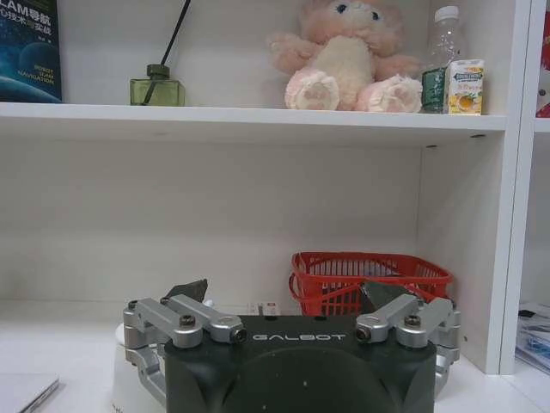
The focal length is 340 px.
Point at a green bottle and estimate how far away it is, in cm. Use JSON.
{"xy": [157, 90], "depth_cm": 61.1}
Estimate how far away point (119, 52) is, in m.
0.643
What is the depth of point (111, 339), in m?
0.527
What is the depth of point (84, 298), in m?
0.683
